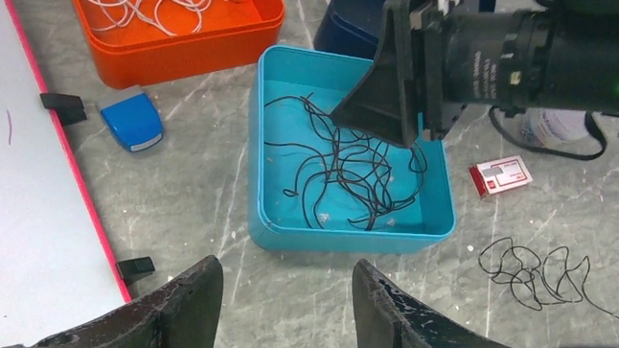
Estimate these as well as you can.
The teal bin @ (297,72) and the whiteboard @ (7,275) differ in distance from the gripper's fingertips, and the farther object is the teal bin.
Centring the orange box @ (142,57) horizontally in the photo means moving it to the right.
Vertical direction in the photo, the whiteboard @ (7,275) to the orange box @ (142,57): up.
